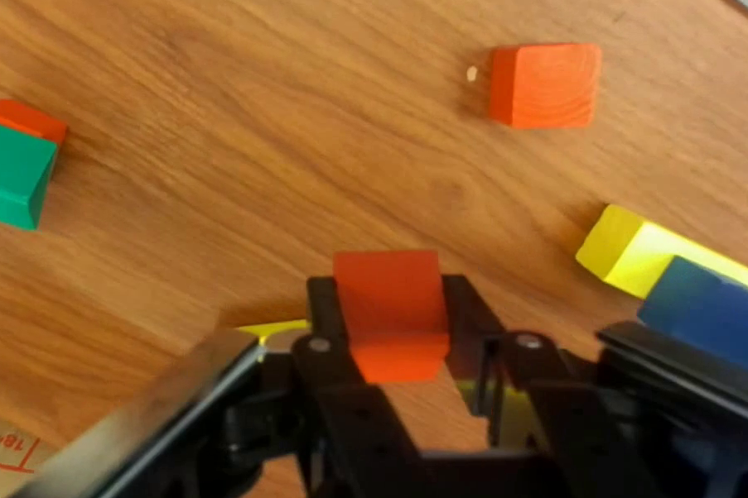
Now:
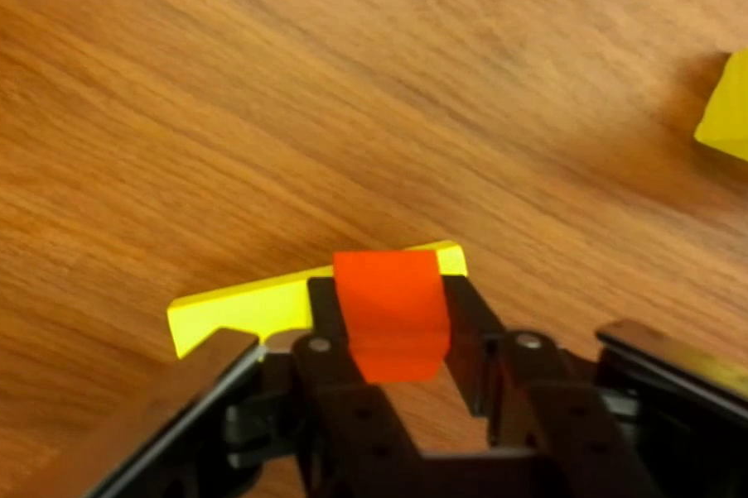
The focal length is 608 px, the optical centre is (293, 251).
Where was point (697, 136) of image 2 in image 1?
[577, 257]
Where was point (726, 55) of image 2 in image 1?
[605, 204]
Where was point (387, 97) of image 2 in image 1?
[366, 213]
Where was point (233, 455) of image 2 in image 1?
on the gripper
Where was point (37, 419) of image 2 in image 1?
[119, 395]
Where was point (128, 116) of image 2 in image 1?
[189, 212]
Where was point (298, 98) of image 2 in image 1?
[305, 210]
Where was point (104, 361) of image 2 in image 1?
[165, 364]
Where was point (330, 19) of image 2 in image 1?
[332, 160]
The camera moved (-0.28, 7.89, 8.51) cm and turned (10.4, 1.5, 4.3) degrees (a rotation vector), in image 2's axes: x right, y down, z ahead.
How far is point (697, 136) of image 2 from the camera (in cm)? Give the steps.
Same point in image 1: (577, 257)
Lens distortion: small
Corrected for the turn = (577, 257) rotated by (-10.4, -1.5, -4.3) degrees = (566, 347)
Parallax in y = 347 - 136 = 211 px
Pixels from centre = 347 - 251 = 96 px
Depth = (focal length × move down - pixels from centre × move ahead) / parallax = (608 × 7.89 - 96 × 8.51) / 211 = (4797.12 - 816.96) / 211 = 3980.16 / 211 = 18.9 cm
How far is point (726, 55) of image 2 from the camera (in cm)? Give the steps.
Same point in image 1: (605, 204)
Lens distortion: small
Corrected for the turn = (605, 204) rotated by (-10.4, -1.5, -4.3) degrees = (585, 292)
Parallax in y = 292 - 55 = 237 px
Pixels from centre = 292 - 251 = 41 px
Depth = (focal length × move down - pixels from centre × move ahead) / parallax = (608 × 7.89 - 41 × 8.51) / 237 = (4797.12 - 348.91) / 237 = 4448.21 / 237 = 18.8 cm
